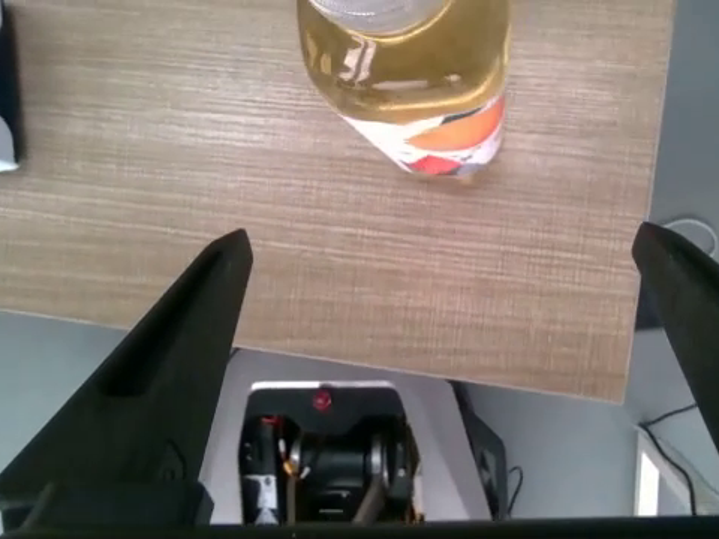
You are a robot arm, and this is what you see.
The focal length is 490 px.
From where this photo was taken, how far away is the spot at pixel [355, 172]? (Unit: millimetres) 285 millimetres
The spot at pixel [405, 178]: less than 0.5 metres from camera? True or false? True
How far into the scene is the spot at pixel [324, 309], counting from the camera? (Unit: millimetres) 291 millimetres
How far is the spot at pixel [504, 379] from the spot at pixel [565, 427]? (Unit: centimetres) 79.9 centimetres
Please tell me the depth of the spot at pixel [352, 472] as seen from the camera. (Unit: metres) 0.855 metres
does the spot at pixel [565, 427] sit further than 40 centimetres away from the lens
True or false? True
